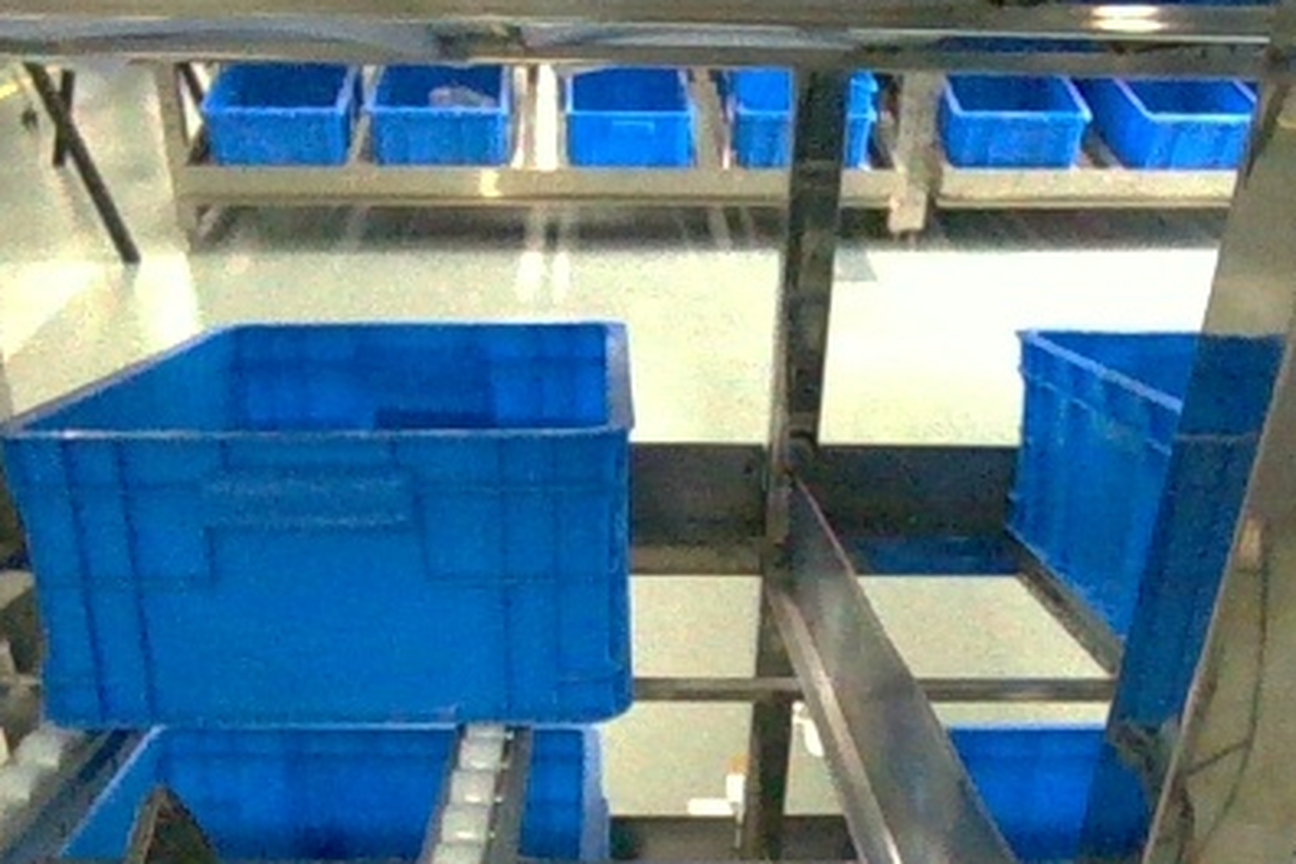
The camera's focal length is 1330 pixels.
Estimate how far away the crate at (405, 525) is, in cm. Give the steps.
Actual size ≈ 30.2 cm
Edges: (24, 525), (626, 525)
Size in the image = 626 - 24 = 602 px
Distance from the camera = focal length * actual size / size in the image = 1330 * 30.2 / 602 = 66.7 cm
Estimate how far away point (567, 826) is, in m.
1.21
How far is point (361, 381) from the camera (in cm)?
105.6
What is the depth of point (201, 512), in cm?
65.9
